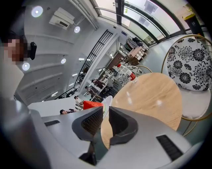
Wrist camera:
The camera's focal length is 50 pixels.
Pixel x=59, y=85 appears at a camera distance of 4.6 m.
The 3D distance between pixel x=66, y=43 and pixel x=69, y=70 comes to 2.7 m.
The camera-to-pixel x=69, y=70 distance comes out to 4.5 m.
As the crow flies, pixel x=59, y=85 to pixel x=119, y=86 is 6.4 m.
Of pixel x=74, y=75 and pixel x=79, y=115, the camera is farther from pixel x=74, y=75.
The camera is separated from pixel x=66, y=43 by 2.9 m.
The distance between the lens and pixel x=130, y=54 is 2.4 m.
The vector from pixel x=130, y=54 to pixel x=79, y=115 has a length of 3.2 m.
